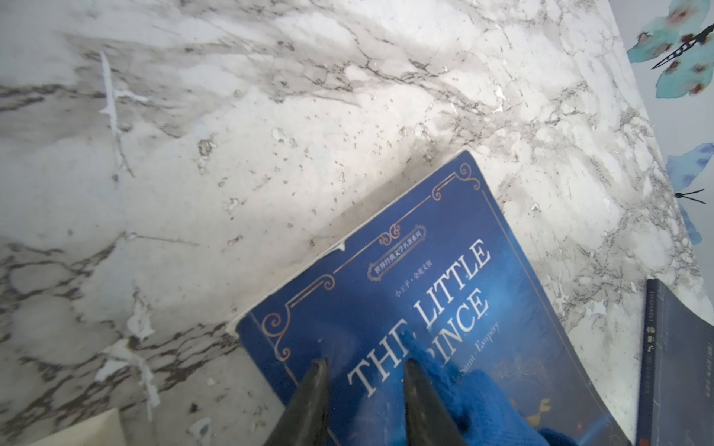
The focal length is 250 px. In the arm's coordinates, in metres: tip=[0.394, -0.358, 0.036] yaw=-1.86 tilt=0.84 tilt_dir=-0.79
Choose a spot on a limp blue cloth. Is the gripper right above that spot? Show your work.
Limp blue cloth: pixel (489, 422)
Where the gripper would land: (357, 366)
Offset right in the image ≈ 0.053 m
Offset up in the image ≈ -0.023 m
Image right, in the arm's axes = (cos(yaw), sin(yaw)) = (cos(-1.86), sin(-1.86)) = (-0.285, -0.958)
Image up, in the arm's axes = (-sin(yaw), cos(yaw)) = (0.958, -0.285)
Move = offset right × image right + offset up × image up = 0.053 × (-0.285, -0.958) + (-0.023) × (0.958, -0.285) = (-0.037, -0.044) m
Goal = tip + move = (0.394, -0.358) + (-0.037, -0.044) = (0.357, -0.402) m
Length of the move = √((-0.037)² + (-0.044)²) = 0.057 m
Lined up (within 0.02 m)? 0.057 ≥ 0.02, so no
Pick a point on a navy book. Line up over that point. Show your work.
Navy book: pixel (430, 273)
Where the gripper would land: (357, 366)
Offset right in the image ≈ 0.036 m
Offset up in the image ≈ 0.034 m
Image right, in the arm's axes = (cos(yaw), sin(yaw)) = (cos(-1.86), sin(-1.86)) = (-0.285, -0.958)
Image up, in the arm's axes = (-sin(yaw), cos(yaw)) = (0.958, -0.285)
Move = offset right × image right + offset up × image up = 0.036 × (-0.285, -0.958) + 0.034 × (0.958, -0.285) = (0.022, -0.044) m
Goal = tip + move = (0.394, -0.358) + (0.022, -0.044) = (0.416, -0.402) m
Length of the move = √(0.022² + (-0.044)²) = 0.049 m
Already lined up (within 0.02 m)? 0.049 ≥ 0.02, so no
